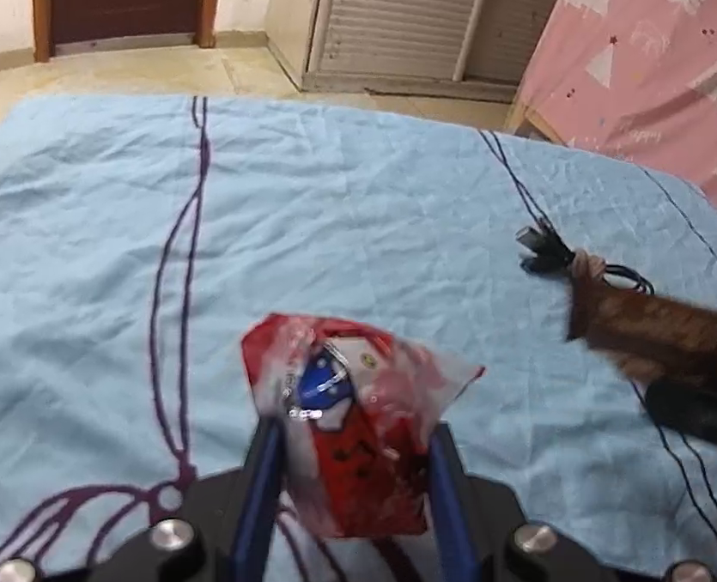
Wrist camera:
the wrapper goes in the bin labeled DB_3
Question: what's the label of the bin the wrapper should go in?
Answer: DB_3

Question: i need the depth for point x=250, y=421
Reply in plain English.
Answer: I'd say 0.170 m.

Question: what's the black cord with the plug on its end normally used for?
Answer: charging or connecting devices

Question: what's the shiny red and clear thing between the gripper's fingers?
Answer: a plastic wrapper

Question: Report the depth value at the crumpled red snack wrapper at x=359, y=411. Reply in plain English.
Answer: Maybe 0.106 m.

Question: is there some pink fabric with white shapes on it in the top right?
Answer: yes, there is

